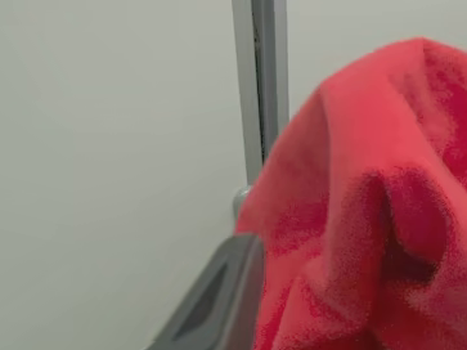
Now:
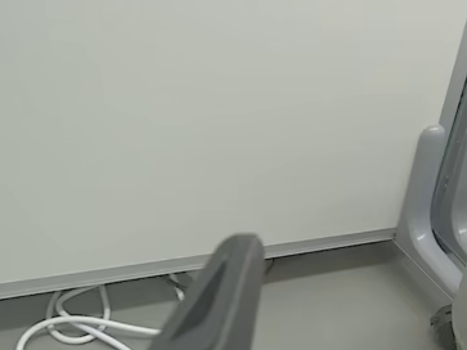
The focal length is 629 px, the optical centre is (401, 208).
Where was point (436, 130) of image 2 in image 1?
[247, 192]
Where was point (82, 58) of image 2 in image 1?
out of view
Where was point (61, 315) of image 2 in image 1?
out of view
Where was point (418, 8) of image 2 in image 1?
[180, 90]
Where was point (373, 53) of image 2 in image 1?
[148, 150]
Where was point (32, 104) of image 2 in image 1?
out of view
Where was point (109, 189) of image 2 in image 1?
out of view
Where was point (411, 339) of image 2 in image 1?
out of view
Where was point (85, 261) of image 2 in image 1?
out of view
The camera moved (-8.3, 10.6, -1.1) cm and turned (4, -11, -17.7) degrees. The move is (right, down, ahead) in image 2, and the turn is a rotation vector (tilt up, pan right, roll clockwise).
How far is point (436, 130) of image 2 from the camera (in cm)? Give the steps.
Same point in image 1: (247, 192)
Lens distortion: small
Without the rotation = (247, 192) rotated by (-4, 11, 17.7) degrees = (374, 209)
Parallax in y = 209 - 130 = 79 px
Pixels from centre = 209 - 208 = 1 px
Depth = (focal length * move down - pixels from centre * move ahead) / parallax = (629 * 10.6 - 1 * (-1.1)) / 79 = (6667.4 - (-1.1)) / 79 = 6668.5 / 79 = 84.4 cm
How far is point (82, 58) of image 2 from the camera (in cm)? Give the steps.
Same point in image 1: out of view, so can't triangulate
Depth ≈ 57.2 cm
